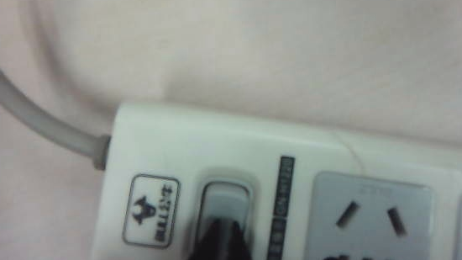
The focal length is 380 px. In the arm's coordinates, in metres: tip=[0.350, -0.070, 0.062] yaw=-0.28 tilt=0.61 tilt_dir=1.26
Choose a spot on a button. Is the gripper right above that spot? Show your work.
Button: at (223, 210)
Going straight down, the gripper lands at: (232, 198)
Error right in the image ≈ 0.000 m
Error up in the image ≈ 0.005 m, after correcting for the viewing angle (in raw pixels, the point is below the landing spot)
Image right, in the arm's axes = (cos(yaw), sin(yaw)) = (cos(-0.28), sin(-0.28)) = (0.961, -0.276)
Image up, in the arm's axes = (-sin(yaw), cos(yaw)) = (0.276, 0.961)
Move = error right · image right + error up · image up = 0.000 · (0.961, -0.276) + 0.005 · (0.276, 0.961) = (0.001, 0.005) m
New position = tip + move = (0.350, -0.070) + (0.001, 0.005) = (0.351, -0.065) m
Distance to move = √(0.001² + 0.005²) = 0.005 m
Lined up (within 0.02 m)? 0.005 < 0.02, so yes
